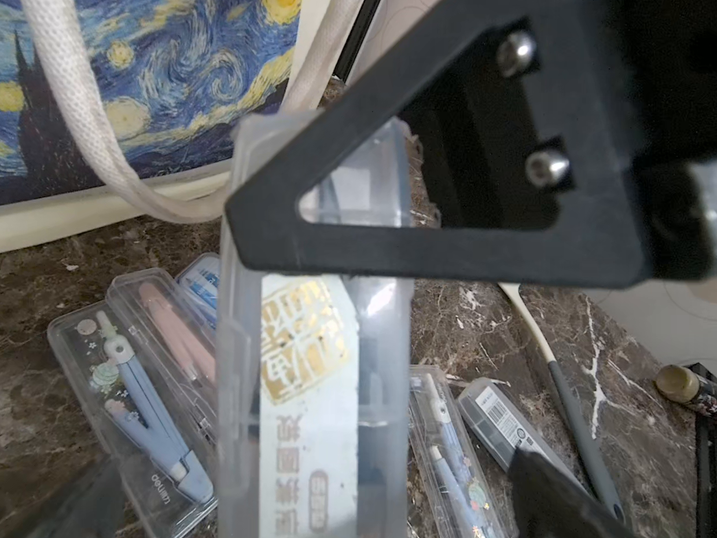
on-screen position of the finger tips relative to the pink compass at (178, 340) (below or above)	below
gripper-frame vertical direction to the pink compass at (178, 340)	down
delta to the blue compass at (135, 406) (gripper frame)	0.103 meters left; 0.087 meters down; 0.100 meters forward
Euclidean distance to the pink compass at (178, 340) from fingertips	0.181 meters
